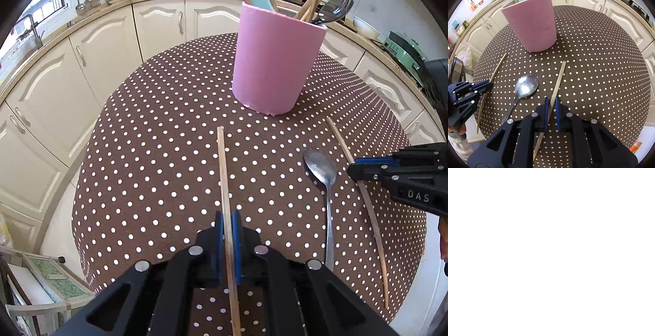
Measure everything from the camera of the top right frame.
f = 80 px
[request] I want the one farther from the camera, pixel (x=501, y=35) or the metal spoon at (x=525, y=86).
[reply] Pixel (x=501, y=35).
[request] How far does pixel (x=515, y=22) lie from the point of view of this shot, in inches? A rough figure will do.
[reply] 3 inches.
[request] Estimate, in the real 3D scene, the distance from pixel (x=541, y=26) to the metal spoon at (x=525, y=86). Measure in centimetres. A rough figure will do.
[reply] 9 centimetres.
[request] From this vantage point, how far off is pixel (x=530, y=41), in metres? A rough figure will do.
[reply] 0.12 metres.
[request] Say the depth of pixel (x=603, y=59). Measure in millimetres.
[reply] 122 millimetres.
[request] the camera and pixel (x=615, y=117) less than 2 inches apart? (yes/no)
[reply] No.
